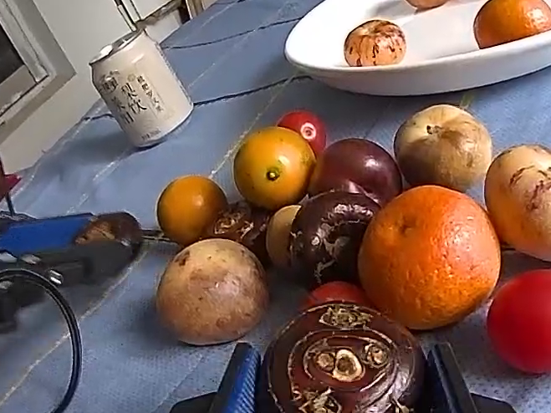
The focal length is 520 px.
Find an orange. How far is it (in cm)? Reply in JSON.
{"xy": [427, 266], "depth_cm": 15.1}
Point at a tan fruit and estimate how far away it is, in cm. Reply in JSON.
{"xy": [441, 145], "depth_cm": 20.6}
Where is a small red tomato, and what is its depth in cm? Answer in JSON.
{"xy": [539, 319], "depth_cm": 13.4}
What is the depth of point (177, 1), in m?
1.65
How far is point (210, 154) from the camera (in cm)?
35.3
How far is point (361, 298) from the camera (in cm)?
16.7
